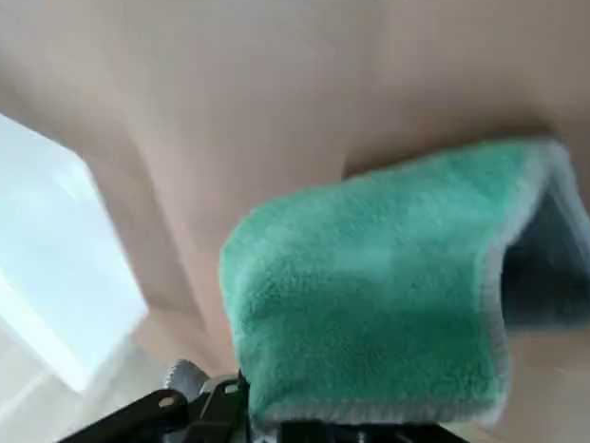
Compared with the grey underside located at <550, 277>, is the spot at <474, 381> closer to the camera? Yes
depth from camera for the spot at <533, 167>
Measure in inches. The camera is separated from the spot at <533, 167> by 3.6 inches.
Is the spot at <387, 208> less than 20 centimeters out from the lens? Yes
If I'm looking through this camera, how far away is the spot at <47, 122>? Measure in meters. Measured from the camera, the spot at <47, 122> is 0.262 meters away.
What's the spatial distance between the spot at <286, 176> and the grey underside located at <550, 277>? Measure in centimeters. The direct distance between the spot at <286, 176> and the grey underside located at <550, 277> works out to 10.5 centimeters.
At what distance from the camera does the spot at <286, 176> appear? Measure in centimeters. From where the picture was taken, the spot at <286, 176> is about 16.5 centimeters away.
